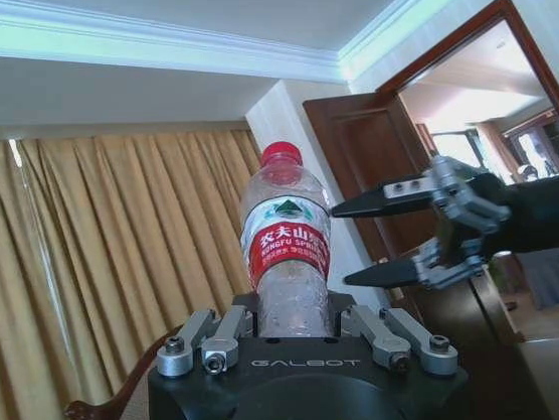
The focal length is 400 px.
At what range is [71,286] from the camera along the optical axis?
2.058 meters

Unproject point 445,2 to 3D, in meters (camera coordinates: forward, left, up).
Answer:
(2.344, -0.984, 1.226)

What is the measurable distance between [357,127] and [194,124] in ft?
3.853

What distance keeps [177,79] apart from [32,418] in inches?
69.18

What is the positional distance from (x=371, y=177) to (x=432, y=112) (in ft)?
2.340

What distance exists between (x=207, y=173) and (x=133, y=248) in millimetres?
828

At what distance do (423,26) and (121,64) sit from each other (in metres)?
1.832

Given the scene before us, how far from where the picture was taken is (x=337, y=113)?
2.430 metres

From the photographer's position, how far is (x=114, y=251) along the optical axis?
7.539 feet

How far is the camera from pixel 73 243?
216.0cm

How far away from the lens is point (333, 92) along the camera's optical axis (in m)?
2.817

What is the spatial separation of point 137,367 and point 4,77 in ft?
4.290

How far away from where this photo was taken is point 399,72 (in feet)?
8.599

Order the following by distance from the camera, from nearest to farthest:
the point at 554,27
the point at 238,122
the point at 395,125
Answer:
the point at 554,27 < the point at 395,125 < the point at 238,122

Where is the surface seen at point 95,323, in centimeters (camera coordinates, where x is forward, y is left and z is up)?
(206.8, 97.7, -60.3)

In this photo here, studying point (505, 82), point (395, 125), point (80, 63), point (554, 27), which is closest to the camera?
point (80, 63)

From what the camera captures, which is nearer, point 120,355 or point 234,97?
point 120,355

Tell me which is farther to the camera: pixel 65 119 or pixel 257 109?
pixel 257 109

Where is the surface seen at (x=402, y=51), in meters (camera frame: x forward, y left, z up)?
(2.618, -0.813, 1.043)

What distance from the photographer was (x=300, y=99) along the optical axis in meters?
2.548

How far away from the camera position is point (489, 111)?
265.0 centimetres

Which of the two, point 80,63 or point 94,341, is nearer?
point 80,63

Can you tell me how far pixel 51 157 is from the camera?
2.274 m
